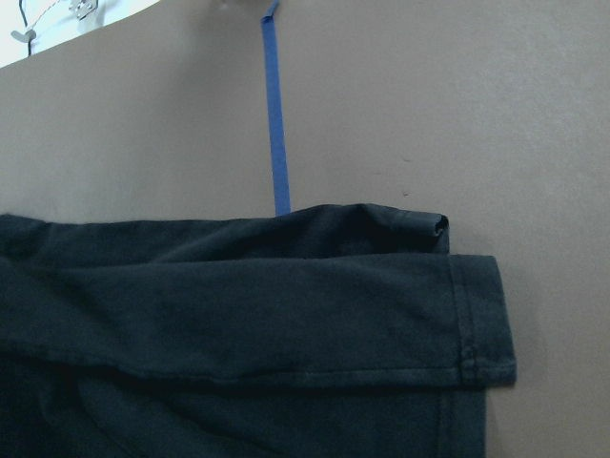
Q: Distance, the surface at column 333, row 182 to the surface at column 551, row 433?
A: 16.6 centimeters.
Q: Identify whichever of the surface at column 333, row 182 and the surface at column 363, row 421 lies farther from the camera.
A: The surface at column 333, row 182.
Q: For the surface at column 377, row 304 and the surface at column 98, row 306, whose distance to the camera is larger?
A: The surface at column 98, row 306.
Q: How far does the surface at column 210, row 267 lie from the point of view of this shot?
A: 26.4 centimeters.
Q: what depth is the surface at column 196, row 161 at
A: 30.5 centimeters.
Q: If I'm looking through this camera, how far away is the surface at column 551, row 433?
A: 19.3 centimeters.
